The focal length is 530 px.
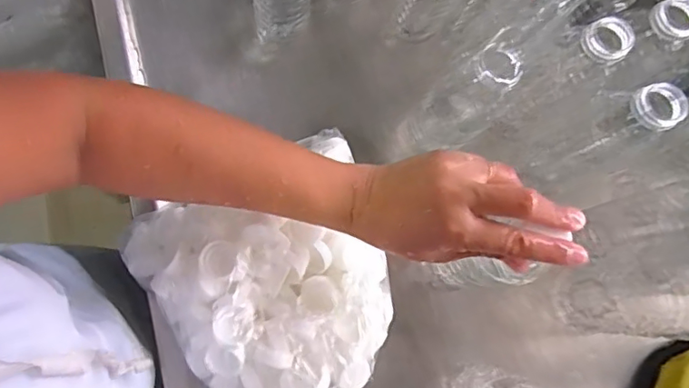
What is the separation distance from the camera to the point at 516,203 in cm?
33.7

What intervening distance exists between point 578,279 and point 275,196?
0.328m

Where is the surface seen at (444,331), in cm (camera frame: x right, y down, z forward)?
(8.8, 12.5, 52.5)

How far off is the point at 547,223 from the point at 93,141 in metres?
0.290

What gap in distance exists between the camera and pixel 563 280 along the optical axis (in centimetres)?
55.5

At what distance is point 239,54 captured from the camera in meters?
0.561

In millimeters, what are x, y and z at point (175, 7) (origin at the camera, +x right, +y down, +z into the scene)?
(-186, -205, 549)

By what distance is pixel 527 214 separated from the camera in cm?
33.8

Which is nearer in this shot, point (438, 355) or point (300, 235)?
point (300, 235)

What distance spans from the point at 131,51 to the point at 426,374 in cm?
43.4

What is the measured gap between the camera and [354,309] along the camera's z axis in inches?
17.16

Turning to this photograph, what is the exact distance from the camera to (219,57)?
0.557 metres

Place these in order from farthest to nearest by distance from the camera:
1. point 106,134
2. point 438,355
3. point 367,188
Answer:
point 438,355
point 367,188
point 106,134

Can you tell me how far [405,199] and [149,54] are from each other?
339mm

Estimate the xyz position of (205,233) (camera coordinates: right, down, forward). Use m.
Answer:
(-0.118, 0.033, 0.437)

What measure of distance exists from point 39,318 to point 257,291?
7.68 inches

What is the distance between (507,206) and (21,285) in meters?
0.281

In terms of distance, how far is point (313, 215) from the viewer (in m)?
0.383

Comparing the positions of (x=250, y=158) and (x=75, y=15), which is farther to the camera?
(x=75, y=15)

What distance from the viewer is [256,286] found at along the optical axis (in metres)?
0.438

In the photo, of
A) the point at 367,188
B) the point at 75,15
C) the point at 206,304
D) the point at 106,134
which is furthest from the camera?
the point at 75,15

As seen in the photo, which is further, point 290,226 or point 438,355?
point 438,355

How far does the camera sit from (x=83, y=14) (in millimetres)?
597
